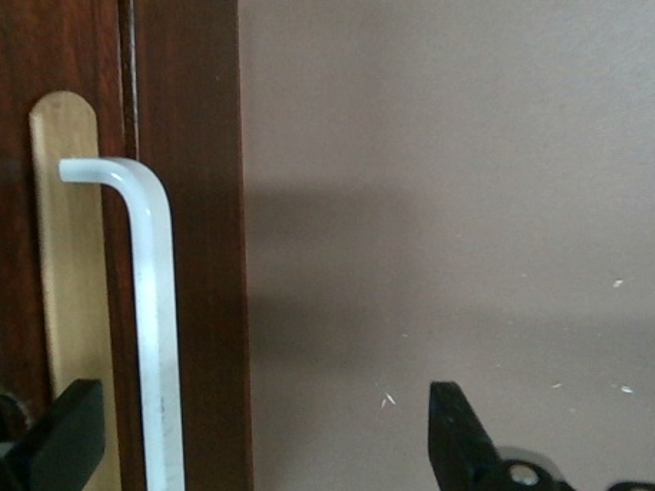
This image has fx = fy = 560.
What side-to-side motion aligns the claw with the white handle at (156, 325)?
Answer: Maybe 3.1 centimetres left.
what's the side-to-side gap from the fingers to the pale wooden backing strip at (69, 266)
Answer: Best guess: 5.7 centimetres left.
